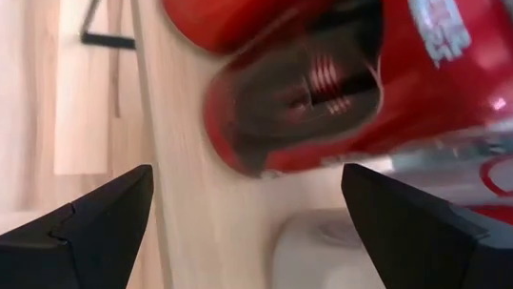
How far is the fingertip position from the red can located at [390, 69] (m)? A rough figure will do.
Approximately 0.05 metres.

